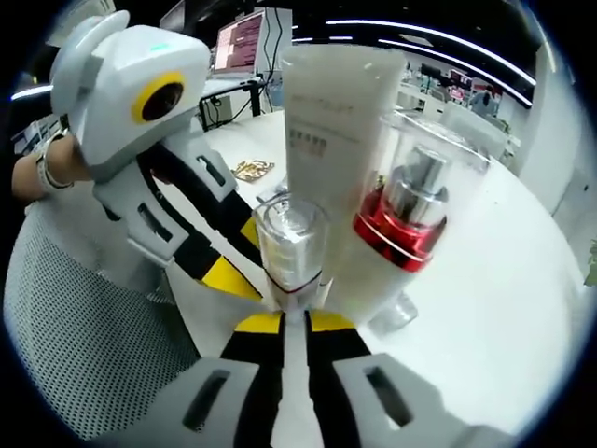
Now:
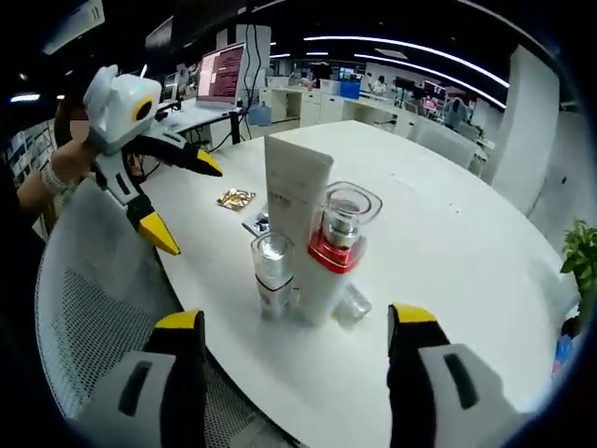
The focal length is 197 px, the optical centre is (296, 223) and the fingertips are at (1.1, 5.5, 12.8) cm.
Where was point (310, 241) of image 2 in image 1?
[360, 208]
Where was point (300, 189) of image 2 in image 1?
[345, 119]
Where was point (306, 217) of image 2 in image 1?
[354, 167]
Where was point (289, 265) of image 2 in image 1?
[318, 253]
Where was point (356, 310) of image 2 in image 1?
[398, 316]
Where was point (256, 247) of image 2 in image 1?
[263, 218]
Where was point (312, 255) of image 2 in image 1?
[360, 233]
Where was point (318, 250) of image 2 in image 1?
[373, 225]
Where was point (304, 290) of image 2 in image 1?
[337, 290]
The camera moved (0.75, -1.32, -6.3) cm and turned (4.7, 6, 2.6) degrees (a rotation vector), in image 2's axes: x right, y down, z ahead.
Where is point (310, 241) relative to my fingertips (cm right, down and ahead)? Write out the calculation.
Same point in image 1: (360, 208)
Lens distortion: small
Without the rotation = (360, 208) rotated by (-4.7, -6, -2.6) degrees = (337, 222)
Disparity in x = 337 − 310 = 27 px
Pixels from centre = 337 − 296 = 41 px
Depth = (focal length × move right − pixels from centre × move ahead) ÷ disparity = (197 × 0.75 − 41 × (-6.3)) ÷ 27 = (147.75 − (-258.3)) ÷ 27 = 406.05 ÷ 27 = 15.0 cm
Right of the camera = (x − centre x) × depth ÷ focal length = (310 − 296) × 15.0 ÷ 197 = 1.1 cm
Down from the camera = (y − centre y) × depth ÷ focal length = (241 − 223) × 15.0 ÷ 197 = 1.4 cm
Offset = (right, down, depth) − fingertips = (1.1, 1.4, 15.0) − (1.1, 5.5, 12.8) = (0.0, -4.1, 2.2) cm
Between the fingers? no
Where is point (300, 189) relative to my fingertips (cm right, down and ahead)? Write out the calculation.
Same point in image 1: (345, 119)
Lens distortion: too large to triangulate
Depth ≈ 13.6 cm
Right of the camera = (x − centre x) × depth ÷ focal length = (300 − 296) × 13.6 ÷ 197 = 0.3 cm
Down from the camera = (y − centre y) × depth ÷ focal length = (189 − 223) × 13.6 ÷ 197 = -2.3 cm
Offset = (right, down, depth) − fingertips = (0.3, -2.3, 13.6) − (1.1, 5.5, 12.8) = (-0.8, -7.8, 0.8) cm
Between the fingers? no
